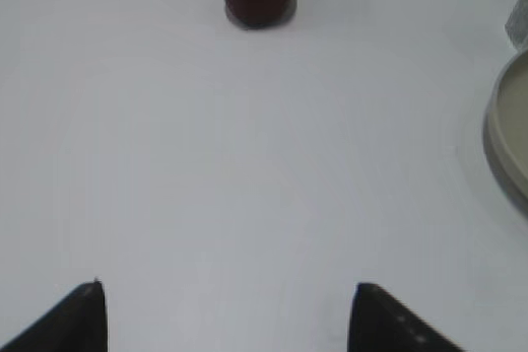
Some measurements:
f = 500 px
the plate at (511, 127) from gripper fingertips: 37.3 centimeters
